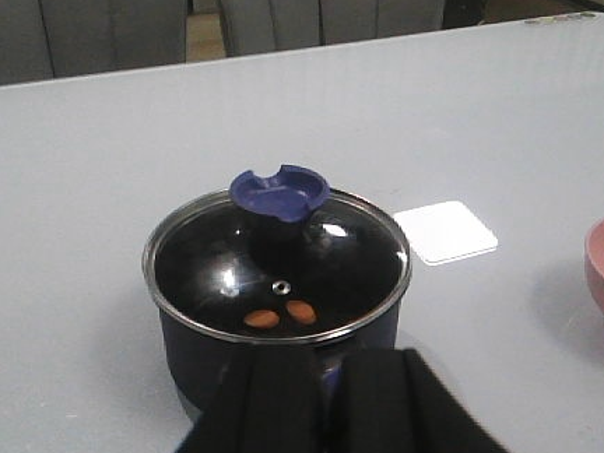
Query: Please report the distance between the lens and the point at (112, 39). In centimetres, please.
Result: The depth is 134.4 cm.
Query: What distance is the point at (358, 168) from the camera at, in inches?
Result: Roughly 28.3 in.
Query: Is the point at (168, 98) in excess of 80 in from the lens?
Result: nope
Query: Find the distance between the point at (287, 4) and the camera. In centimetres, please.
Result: It's about 141.0 cm away.
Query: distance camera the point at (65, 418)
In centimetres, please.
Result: 44.9 cm from the camera.
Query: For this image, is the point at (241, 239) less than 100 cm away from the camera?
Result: yep
